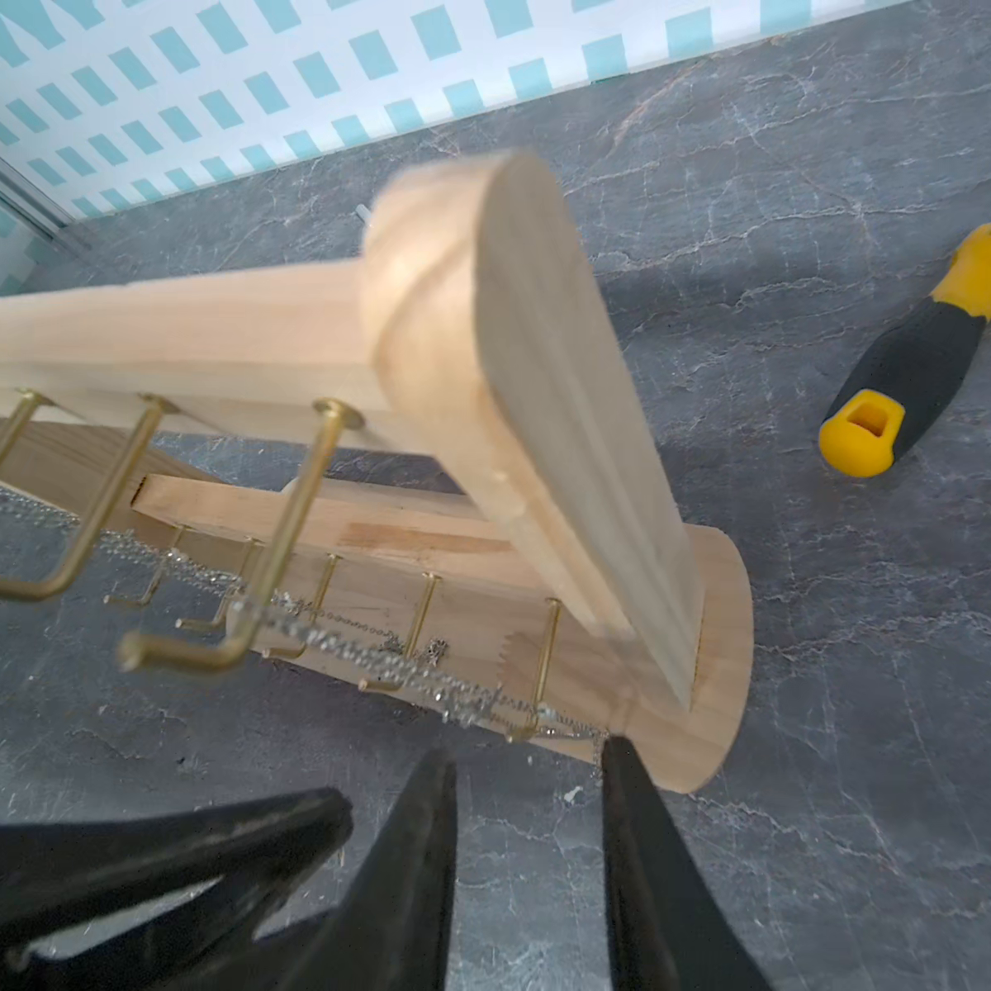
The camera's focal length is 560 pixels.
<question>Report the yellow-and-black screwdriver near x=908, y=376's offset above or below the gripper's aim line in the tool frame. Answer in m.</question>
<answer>Go 0.030 meters up.</answer>
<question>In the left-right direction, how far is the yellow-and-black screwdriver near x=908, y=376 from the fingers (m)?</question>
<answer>Should be 0.136 meters to the right.</answer>
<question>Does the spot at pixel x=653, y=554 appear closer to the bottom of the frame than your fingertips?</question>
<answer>No.</answer>
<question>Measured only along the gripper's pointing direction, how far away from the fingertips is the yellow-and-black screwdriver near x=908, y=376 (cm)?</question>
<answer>About 13.1 centimeters along the axis.</answer>
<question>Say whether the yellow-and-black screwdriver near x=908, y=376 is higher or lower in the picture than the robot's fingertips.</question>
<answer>In the picture, the yellow-and-black screwdriver near x=908, y=376 appears higher than the robot's fingertips.</answer>
